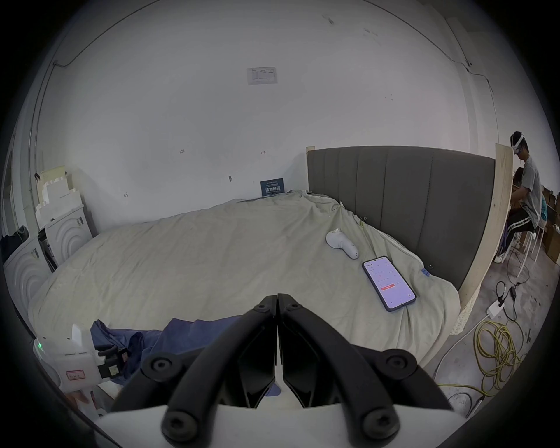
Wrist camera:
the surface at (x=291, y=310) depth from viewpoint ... 8.0 centimeters.
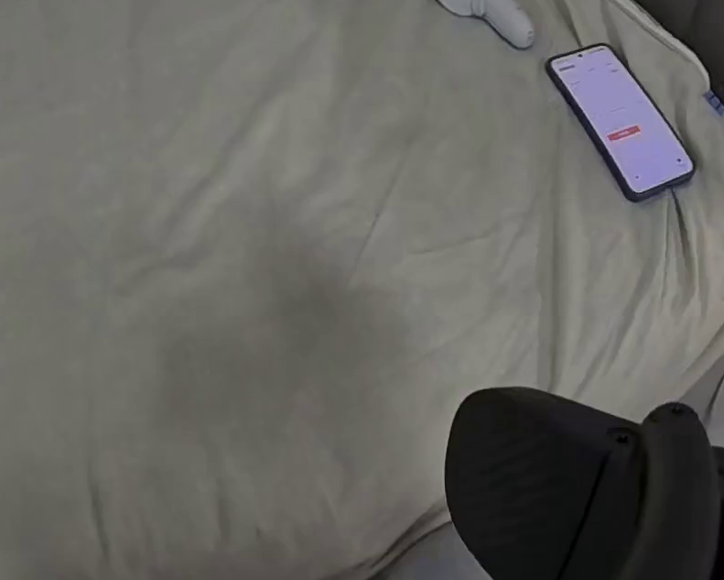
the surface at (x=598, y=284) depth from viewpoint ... 36.9 centimeters.
